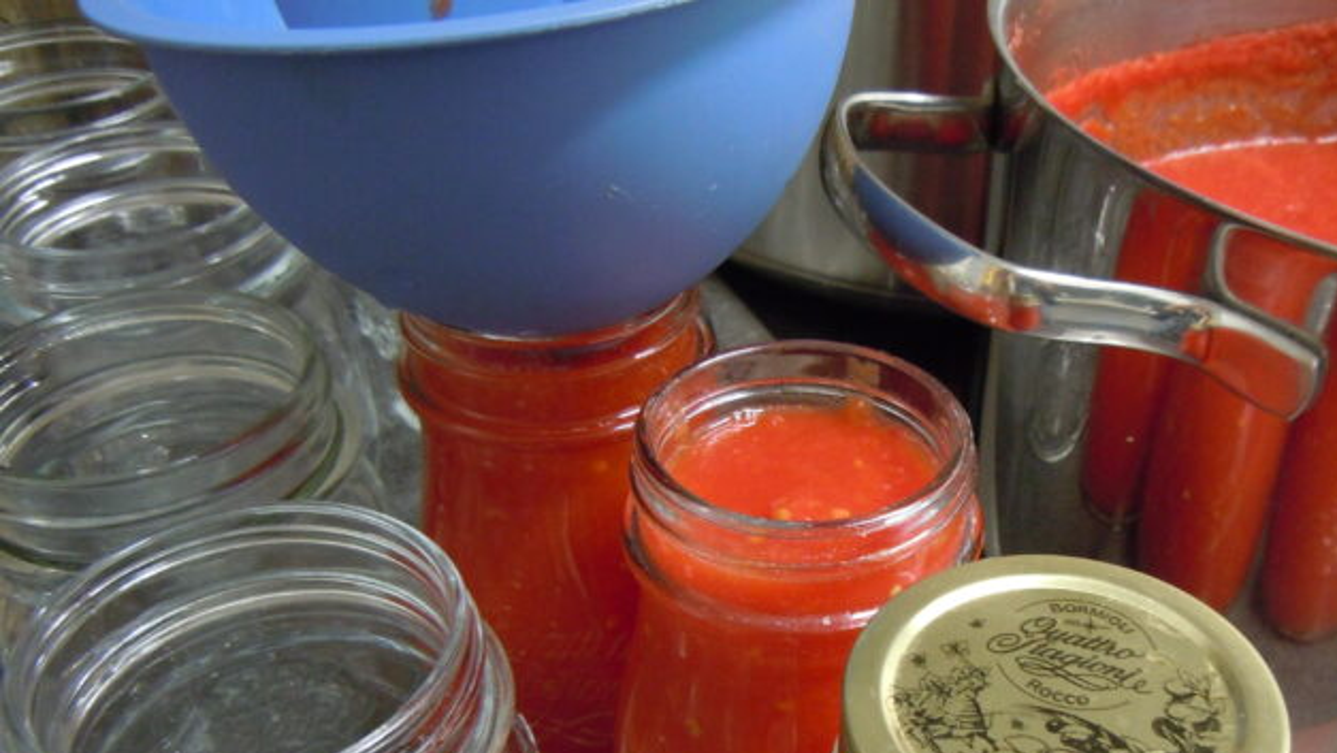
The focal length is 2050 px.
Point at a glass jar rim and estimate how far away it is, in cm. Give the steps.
Position in the image: (807, 382)
Edges: (636, 434), (969, 425)
Span in the image = √((969 − 636)² + (434 − 425)²) = 333 px
Actual span ≈ 6.8 cm
Depth = focal length × actual span ÷ span in the image = 2050 × 6.8 ÷ 333 = 41.9 cm
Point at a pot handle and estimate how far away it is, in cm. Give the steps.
Position in the image: (1041, 293)
Edges: (824, 148), (1306, 404)
Span in the image = √((1306 − 824)² + (404 − 148)²) = 546 px
Actual span ≈ 10.5 cm
Depth = focal length × actual span ÷ span in the image = 2050 × 10.5 ÷ 546 = 39.4 cm
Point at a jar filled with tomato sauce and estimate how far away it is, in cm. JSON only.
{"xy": [768, 630], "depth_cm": 39.1}
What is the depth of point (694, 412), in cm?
42.1
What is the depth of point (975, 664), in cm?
35.0
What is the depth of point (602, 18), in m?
0.34
